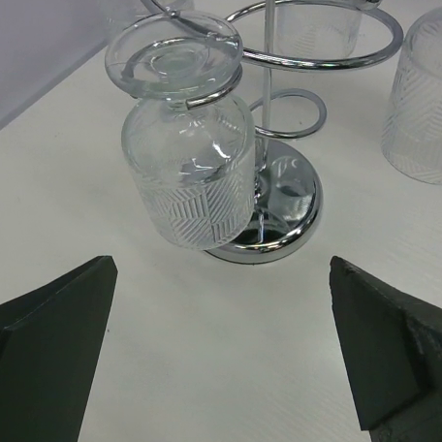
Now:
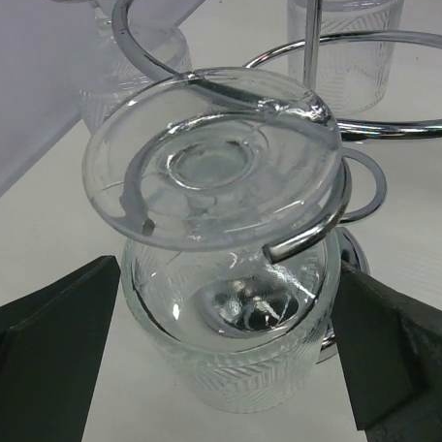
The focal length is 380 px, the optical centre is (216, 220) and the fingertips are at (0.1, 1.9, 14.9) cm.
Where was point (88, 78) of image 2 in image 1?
[115, 7]
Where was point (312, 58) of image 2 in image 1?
[271, 13]
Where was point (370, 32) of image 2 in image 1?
out of view
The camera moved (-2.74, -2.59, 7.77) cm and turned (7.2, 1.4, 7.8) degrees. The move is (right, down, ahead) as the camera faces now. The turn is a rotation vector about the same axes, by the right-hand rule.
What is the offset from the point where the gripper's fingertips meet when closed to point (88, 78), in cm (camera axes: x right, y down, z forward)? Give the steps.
In image 1: (115, 7)
Lens distortion: small
With the camera's turn undone = (115, 7) rotated by (-7.2, -1.4, -7.8) degrees = (88, 80)
Disparity in y = 80 − 78 = 2 px, too small to triangulate
Depth ≈ 18.1 cm
Right of the camera = (x − centre x) × depth ÷ focal length = (88 − 216) × 18.1 ÷ 380 = -6.1 cm
Down from the camera = (y − centre y) × depth ÷ focal length = (78 − 220) × 18.1 ÷ 380 = -6.8 cm
Offset = (right, down, depth) − fingertips = (-6.1, -6.8, 18.1) − (0.1, 1.9, 14.9) = (-6.2, -8.7, 3.2) cm
Would closing now pinch that exact spot? no
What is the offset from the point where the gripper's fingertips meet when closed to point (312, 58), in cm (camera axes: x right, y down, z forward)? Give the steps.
In image 1: (271, 13)
Lens distortion: small
With the camera's turn undone = (271, 13) rotated by (-7.2, -1.4, -7.8) degrees = (235, 67)
Disparity in x = 235 − 312 = -77 px
Pixels from centre = 235 − 216 = 19 px
Depth = (focal length × move right − pixels from centre × move ahead) ÷ disparity = (380 × (-2.74) − 19 × 7.77) ÷ (-77) = (-1041.2 − 147.63) ÷ (-77) = -1188.83 ÷ (-77) = 15.4 cm
Right of the camera = (x − centre x) × depth ÷ focal length = (312 − 216) × 15.4 ÷ 380 = 3.9 cm
Down from the camera = (y − centre y) × depth ÷ focal length = (58 − 220) × 15.4 ÷ 380 = -6.6 cm
Offset = (right, down, depth) − fingertips = (3.9, -6.6, 15.4) − (0.1, 1.9, 14.9) = (3.8, -8.5, 0.5) cm
Would closing now pinch that exact spot? no
